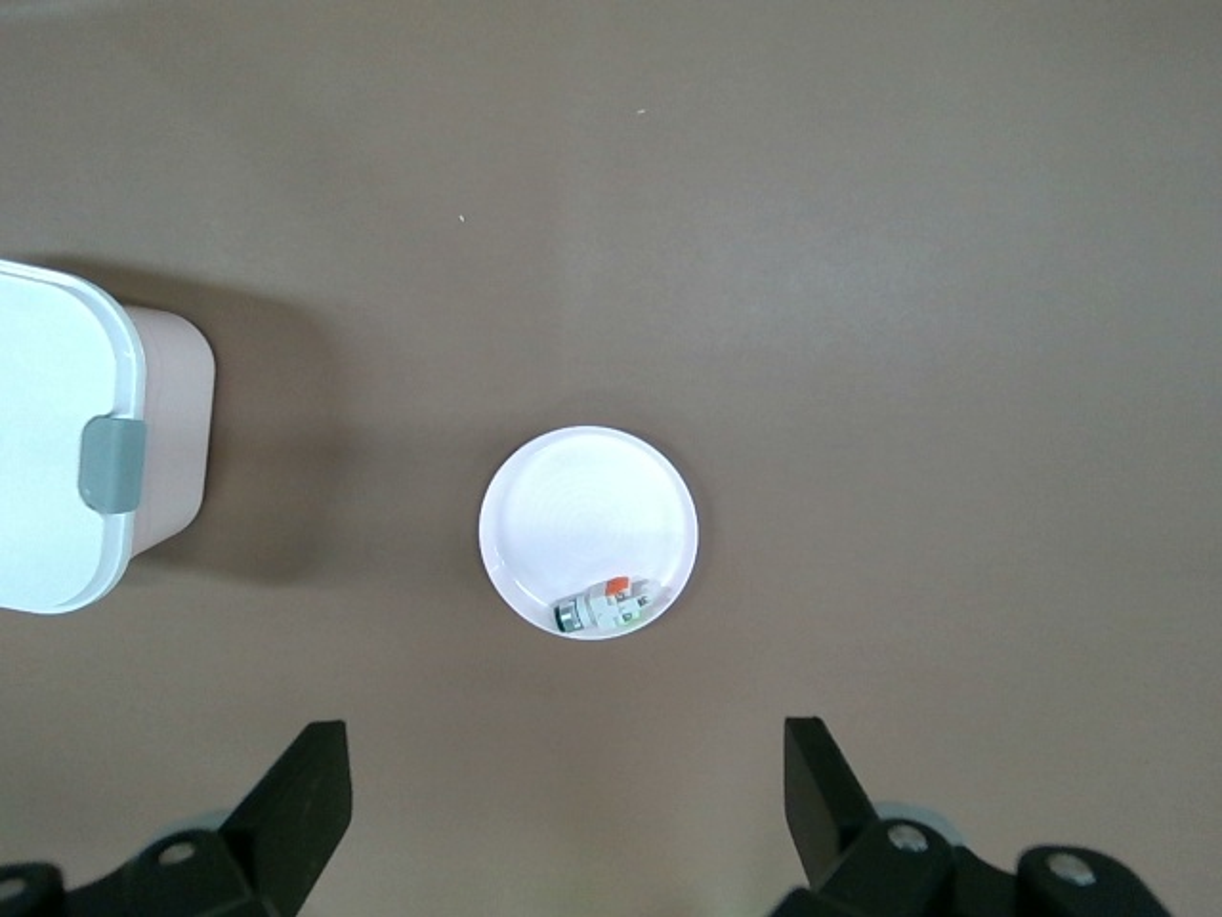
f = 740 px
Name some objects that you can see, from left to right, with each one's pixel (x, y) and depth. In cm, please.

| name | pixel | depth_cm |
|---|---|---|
| white plastic container | [105, 405] | 48.5 |
| white round plate | [573, 509] | 62.8 |
| small white bottle | [617, 602] | 62.1 |

